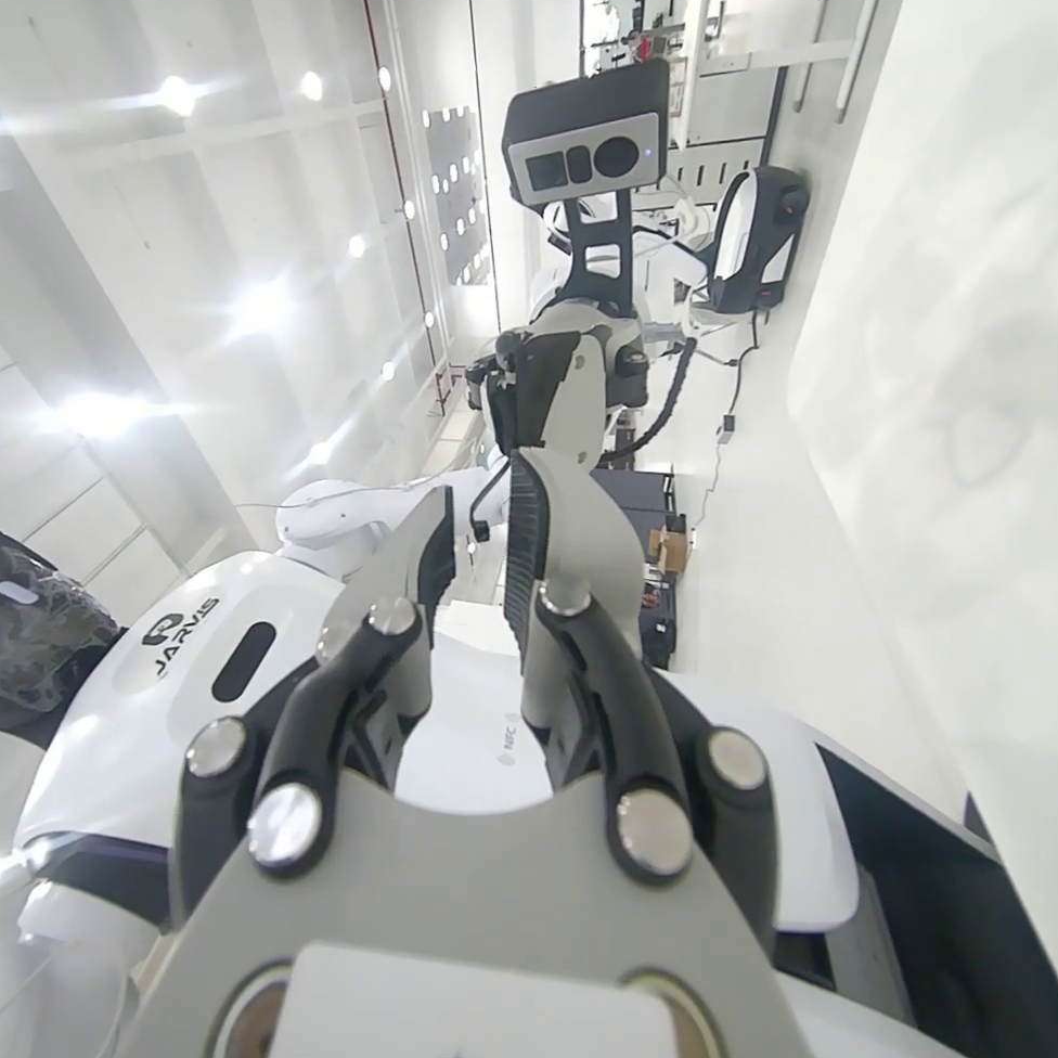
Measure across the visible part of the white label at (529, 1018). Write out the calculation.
Physical span ≈ 3.7 cm
Edge pixels: (281, 1018), (671, 1018)
Span in pixels = 671 − 281 = 390 px
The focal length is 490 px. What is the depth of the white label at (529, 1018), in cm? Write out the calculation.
Depth = focal length × physical span / span in pixels = 490 × 3.7 / 390 = 4.6 cm
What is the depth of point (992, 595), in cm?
25.0
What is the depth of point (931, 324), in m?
0.312
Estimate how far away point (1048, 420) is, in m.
0.225
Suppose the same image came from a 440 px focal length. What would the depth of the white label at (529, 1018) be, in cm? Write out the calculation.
Depth = focal length × physical span / span in pixels = 440 × 3.7 / 390 = 4.2 cm
